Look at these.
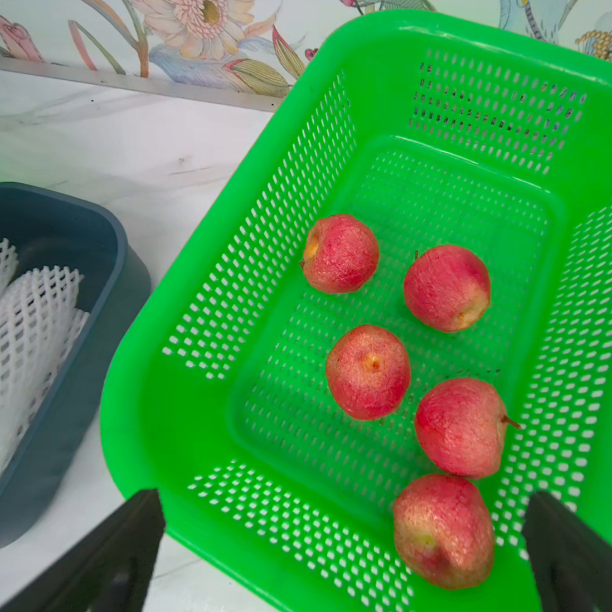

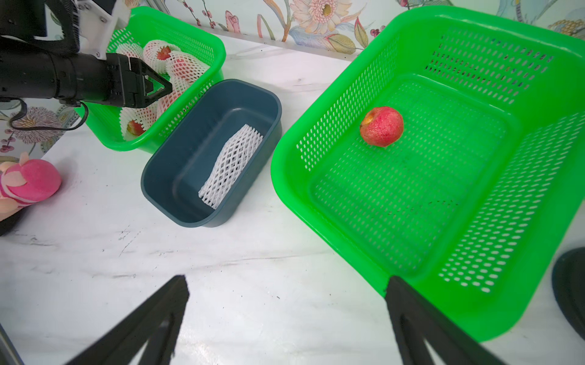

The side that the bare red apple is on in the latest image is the right.
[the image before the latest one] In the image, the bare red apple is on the right.
